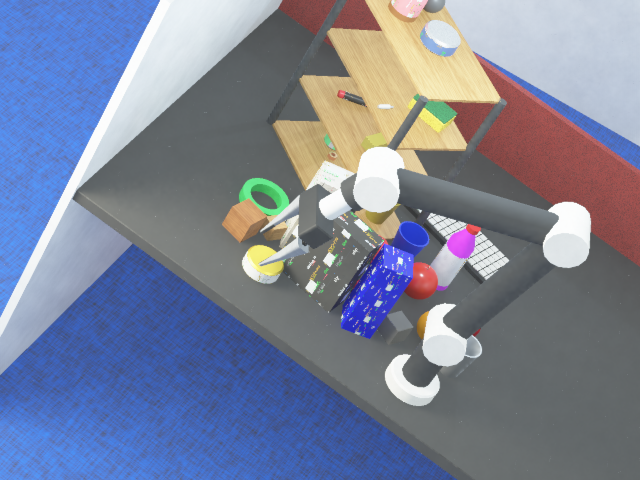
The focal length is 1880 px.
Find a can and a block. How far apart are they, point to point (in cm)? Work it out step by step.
Can: pixel (440, 38), depth: about 401.7 cm
Block: pixel (244, 220), depth: about 401.7 cm
Difference in the image plane: about 57.1 cm
Depth difference = 401.7 - 401.7 = 0.0 cm
Distance = sqrt(difference in the image plane^2 + depth difference^2) = sqrt(57.1^2 + 0.0^2) = 57.1 cm
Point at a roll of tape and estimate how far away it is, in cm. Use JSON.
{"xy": [268, 190], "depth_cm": 418.9}
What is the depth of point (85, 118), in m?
5.32
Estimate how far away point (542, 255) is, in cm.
366.0
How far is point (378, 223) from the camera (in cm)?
428.3
